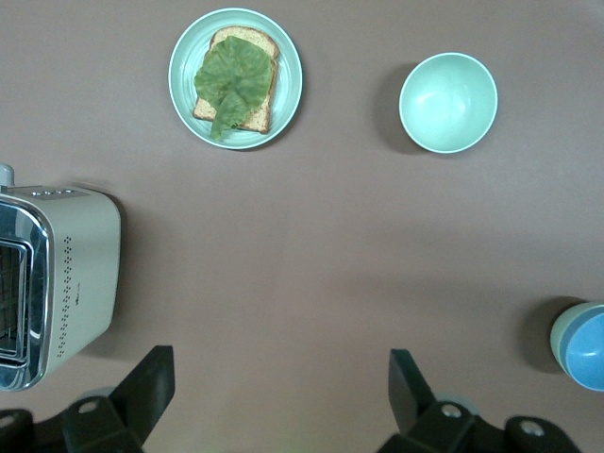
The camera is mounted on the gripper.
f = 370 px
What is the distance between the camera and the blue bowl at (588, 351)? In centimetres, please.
Looks like 58.0 cm.
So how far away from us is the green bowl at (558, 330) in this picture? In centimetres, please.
The camera is 57.0 cm from the green bowl at (558, 330).
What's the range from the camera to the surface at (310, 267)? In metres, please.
0.604 m or so.
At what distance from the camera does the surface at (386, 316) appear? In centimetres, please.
The camera is 61.4 cm from the surface at (386, 316).
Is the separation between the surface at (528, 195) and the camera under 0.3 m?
no
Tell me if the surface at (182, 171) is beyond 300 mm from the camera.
yes
